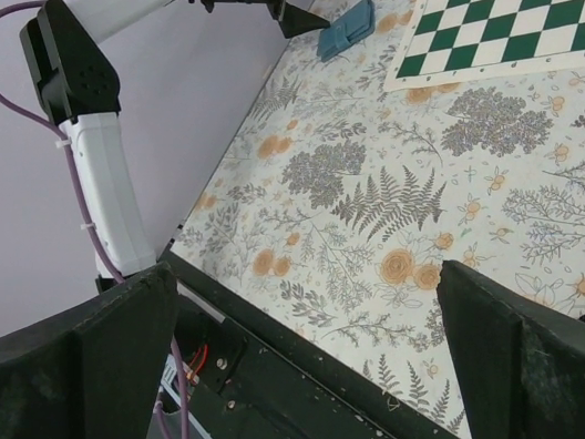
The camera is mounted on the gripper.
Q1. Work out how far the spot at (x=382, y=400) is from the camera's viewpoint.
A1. About 44.9 cm

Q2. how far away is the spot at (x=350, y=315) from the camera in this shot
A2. About 51.3 cm

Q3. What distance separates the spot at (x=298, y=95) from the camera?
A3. About 79.2 cm

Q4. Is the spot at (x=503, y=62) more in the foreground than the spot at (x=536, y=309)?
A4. No

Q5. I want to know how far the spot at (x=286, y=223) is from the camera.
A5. About 66.0 cm

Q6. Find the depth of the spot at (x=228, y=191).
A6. About 80.7 cm

